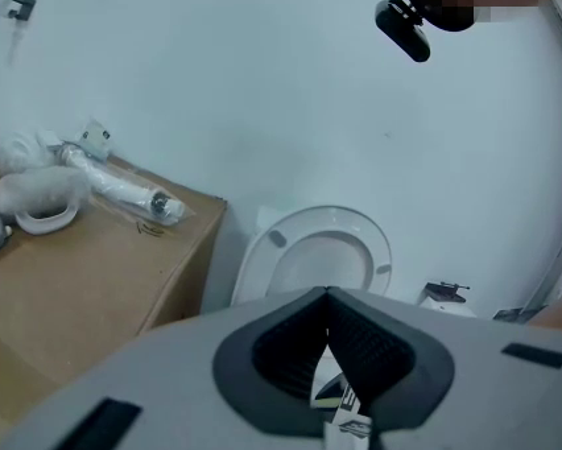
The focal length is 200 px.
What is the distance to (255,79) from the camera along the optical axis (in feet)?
1.512

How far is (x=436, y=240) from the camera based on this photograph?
70.2 centimetres

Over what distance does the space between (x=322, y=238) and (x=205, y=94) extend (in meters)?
0.492

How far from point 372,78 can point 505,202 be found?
3.265ft

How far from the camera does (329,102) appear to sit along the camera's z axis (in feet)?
1.591

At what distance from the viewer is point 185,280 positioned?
1.153ft

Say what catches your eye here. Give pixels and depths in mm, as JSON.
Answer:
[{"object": "toilet", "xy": [314, 259], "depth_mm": 429}]

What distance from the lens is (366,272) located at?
44.9 centimetres

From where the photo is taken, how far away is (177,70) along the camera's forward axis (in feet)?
1.456

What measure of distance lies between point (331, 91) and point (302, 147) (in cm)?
18.4

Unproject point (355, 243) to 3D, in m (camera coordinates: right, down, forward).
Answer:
(0.161, 0.044, 0.418)

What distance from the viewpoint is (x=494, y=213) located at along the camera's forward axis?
2.182 ft

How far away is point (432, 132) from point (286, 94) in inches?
20.22

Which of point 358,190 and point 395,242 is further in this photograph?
point 395,242

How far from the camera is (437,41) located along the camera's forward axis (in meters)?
0.367

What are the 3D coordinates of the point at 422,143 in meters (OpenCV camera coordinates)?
(0.478, -0.270, 0.529)

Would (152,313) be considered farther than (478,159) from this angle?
No

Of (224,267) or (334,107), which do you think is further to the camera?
(224,267)
